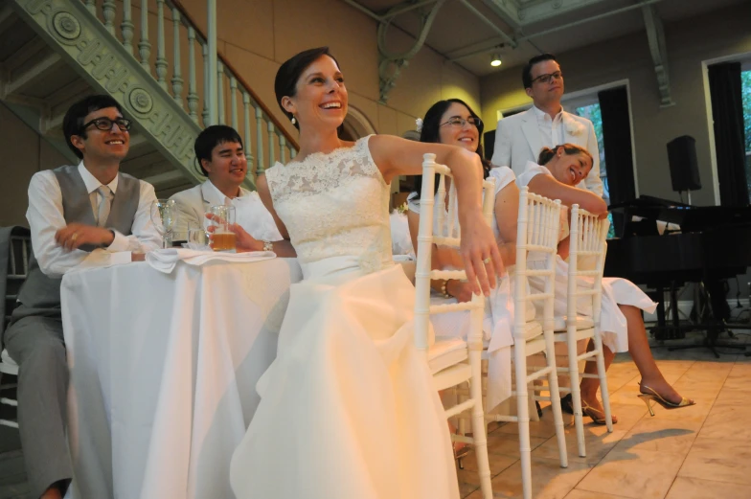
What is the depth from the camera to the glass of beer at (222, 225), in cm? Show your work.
Edge pixels: (222, 205), (221, 250)
Actual size across the line of sight ~ 12.7 cm
Apparent size = sqrt((222 - 221)**2 + (250 - 205)**2) = 45 px
Focal length ~ 560 px
Depth = focal length * actual size / apparent size = 560 * 12.7 / 45 = 158.0 cm
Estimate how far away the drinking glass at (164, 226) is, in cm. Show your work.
Edge pixels: (164, 199), (163, 247)
Actual size across the line of sight ~ 14.7 cm
Apparent size = sqrt((164 - 163)**2 + (247 - 199)**2) = 48 px
Depth = focal length * actual size / apparent size = 560 * 14.7 / 48 = 171.5 cm
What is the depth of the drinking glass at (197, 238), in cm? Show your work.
Edge pixels: (187, 240), (209, 240)
Actual size across the line of sight ~ 6.6 cm
Apparent size = 209 - 187 = 22 px
Depth = focal length * actual size / apparent size = 560 * 6.6 / 22 = 168.0 cm
